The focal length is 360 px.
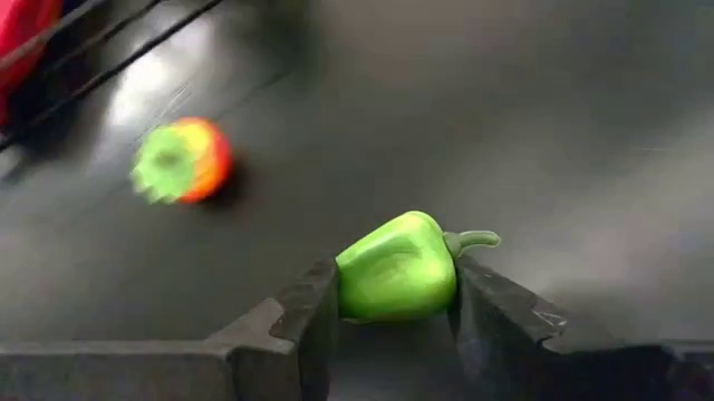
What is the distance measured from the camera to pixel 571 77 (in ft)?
0.49

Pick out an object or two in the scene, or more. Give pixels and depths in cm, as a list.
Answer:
- green pepper [389, 262]: 9.0 cm

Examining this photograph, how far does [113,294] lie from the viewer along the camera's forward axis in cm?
15.8

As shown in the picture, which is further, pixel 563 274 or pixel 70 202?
pixel 70 202

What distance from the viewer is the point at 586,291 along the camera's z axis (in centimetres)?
12.9

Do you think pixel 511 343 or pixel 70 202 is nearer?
pixel 511 343

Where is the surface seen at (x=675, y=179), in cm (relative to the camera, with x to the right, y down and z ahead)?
(11.7, -0.9, 13.3)

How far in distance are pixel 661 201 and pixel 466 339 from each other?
10.2cm

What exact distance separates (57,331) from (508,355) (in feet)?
0.61

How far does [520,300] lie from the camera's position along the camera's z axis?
73 millimetres

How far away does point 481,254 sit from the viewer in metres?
0.14

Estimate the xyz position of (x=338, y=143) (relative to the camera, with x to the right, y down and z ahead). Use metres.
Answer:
(-0.009, -0.026, 0.157)

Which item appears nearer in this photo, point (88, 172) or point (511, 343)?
point (511, 343)

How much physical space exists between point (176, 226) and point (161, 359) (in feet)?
0.46

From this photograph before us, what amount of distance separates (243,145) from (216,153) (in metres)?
0.03

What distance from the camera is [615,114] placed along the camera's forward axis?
5.59 inches

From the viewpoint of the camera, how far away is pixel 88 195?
172mm

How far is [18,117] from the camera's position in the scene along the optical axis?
188mm
